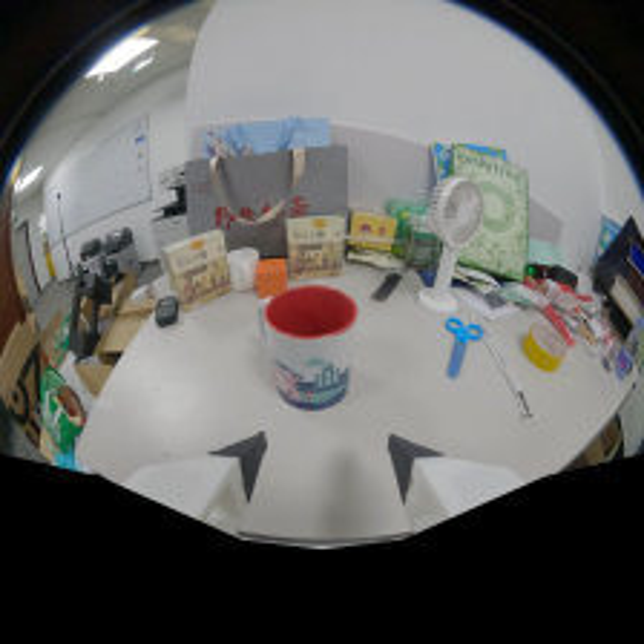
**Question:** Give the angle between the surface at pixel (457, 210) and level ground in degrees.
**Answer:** 81°

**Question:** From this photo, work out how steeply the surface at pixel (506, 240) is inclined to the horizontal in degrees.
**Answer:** 67°

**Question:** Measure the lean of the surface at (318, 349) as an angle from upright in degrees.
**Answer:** 0°

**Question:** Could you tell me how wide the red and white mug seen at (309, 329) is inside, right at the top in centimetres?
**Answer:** 7.5 centimetres

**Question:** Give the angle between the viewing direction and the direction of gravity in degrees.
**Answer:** 53°

